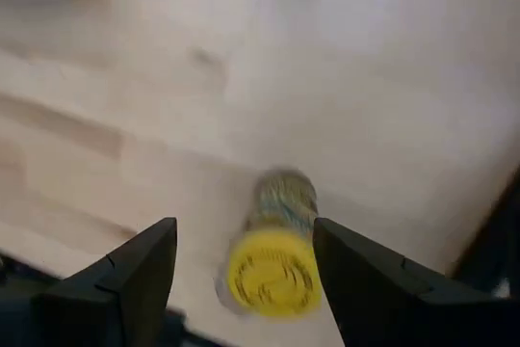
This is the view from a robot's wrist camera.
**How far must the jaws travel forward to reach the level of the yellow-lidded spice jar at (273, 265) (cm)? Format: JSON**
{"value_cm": 2.8}

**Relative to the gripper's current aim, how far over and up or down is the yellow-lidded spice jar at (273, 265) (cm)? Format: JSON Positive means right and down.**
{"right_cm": 1.7, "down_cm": 3.7}

